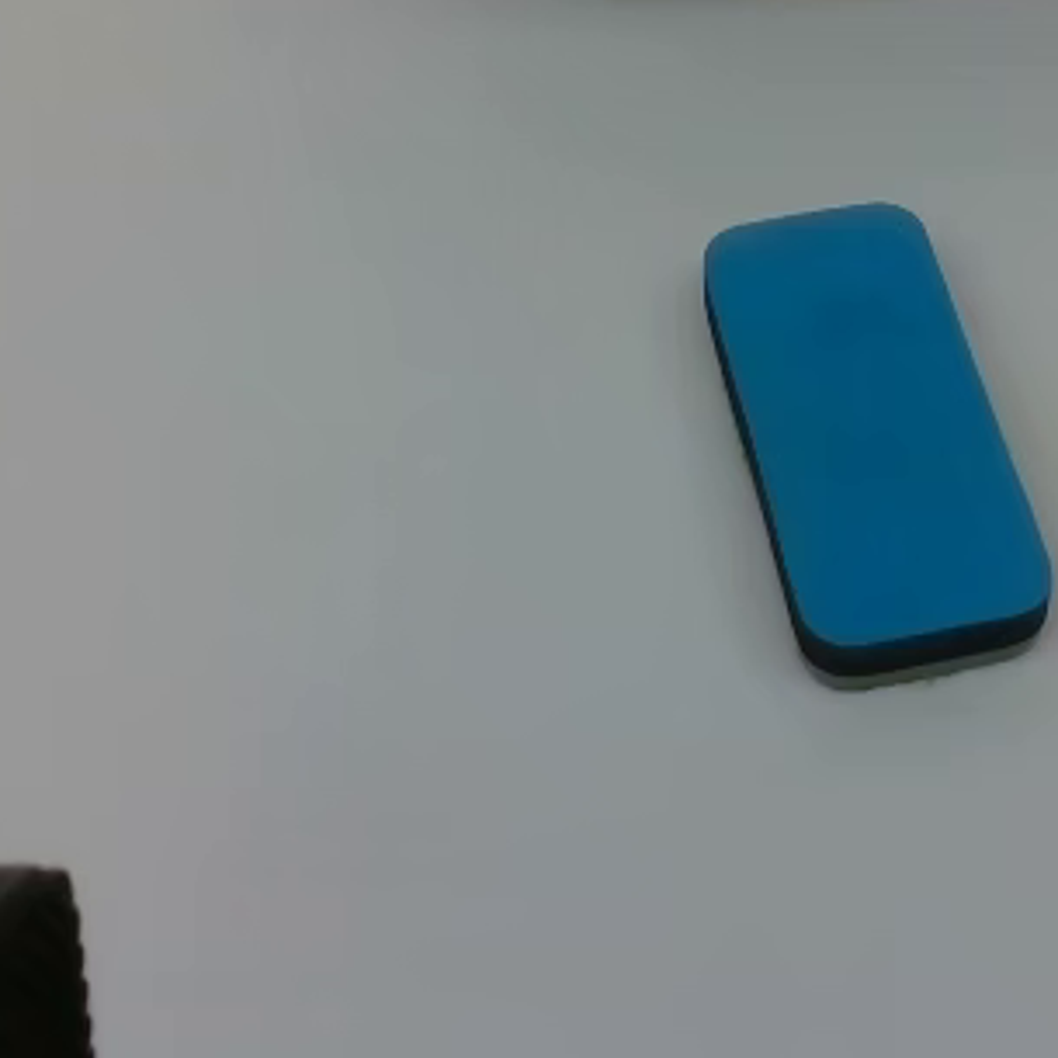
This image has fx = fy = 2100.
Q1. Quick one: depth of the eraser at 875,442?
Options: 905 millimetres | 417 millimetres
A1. 417 millimetres

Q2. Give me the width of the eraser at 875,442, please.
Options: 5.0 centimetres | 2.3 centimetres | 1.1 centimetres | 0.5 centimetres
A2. 5.0 centimetres

